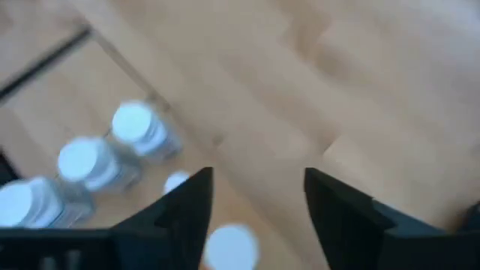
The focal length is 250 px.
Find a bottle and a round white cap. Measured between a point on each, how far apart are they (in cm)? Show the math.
Bottle: at (94, 164), depth ≈ 22.7 cm
Round white cap: at (178, 175), depth ≈ 24.4 cm
Difference in the image plane ≈ 7.6 cm
Depth difference = 24.4 − 22.7 = 1.7 cm
Distance = √(difference in the image plane² + depth difference²) = √(7.6² + 1.7²) = 7.8 cm
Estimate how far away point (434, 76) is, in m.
0.35
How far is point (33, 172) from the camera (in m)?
0.37
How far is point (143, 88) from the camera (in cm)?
38.8
